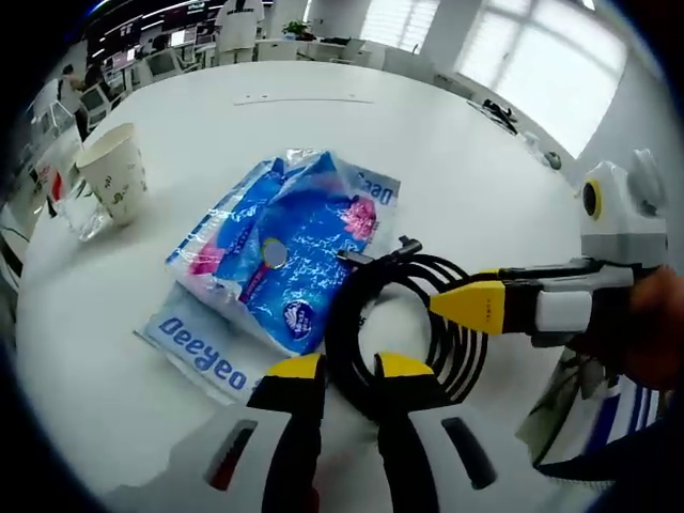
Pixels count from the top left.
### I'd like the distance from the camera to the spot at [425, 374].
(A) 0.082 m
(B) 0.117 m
A

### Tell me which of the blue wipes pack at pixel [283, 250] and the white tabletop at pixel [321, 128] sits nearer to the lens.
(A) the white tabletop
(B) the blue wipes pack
B

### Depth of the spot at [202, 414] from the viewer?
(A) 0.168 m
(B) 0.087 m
B

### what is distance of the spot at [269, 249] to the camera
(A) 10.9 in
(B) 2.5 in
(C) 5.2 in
C

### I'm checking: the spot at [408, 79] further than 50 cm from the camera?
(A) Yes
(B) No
A

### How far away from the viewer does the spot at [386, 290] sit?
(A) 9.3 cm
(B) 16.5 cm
B

